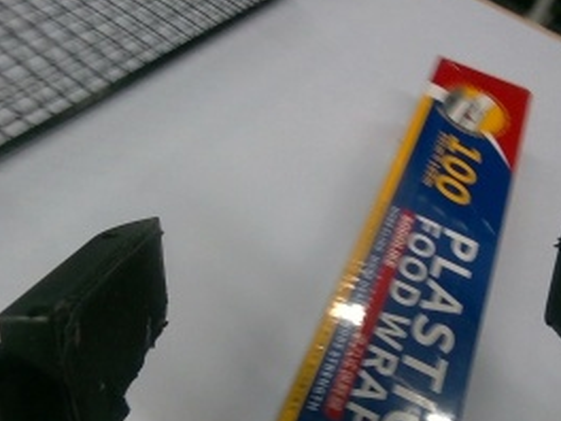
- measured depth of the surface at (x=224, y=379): 19.2 cm
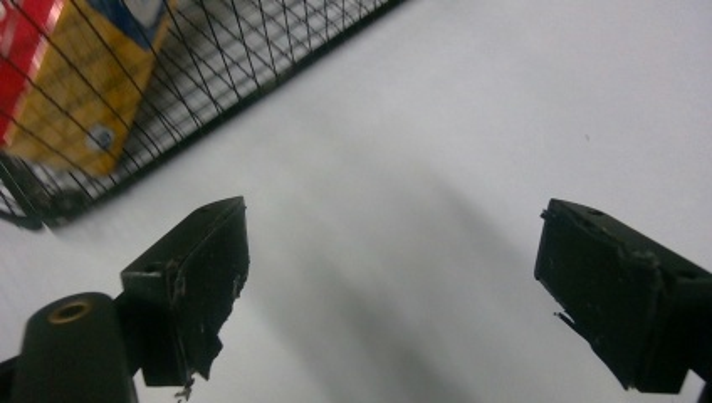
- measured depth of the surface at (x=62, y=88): 16.4 cm
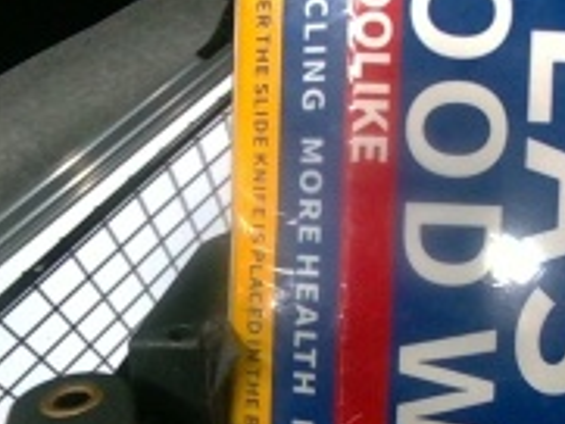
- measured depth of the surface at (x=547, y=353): 6.2 cm
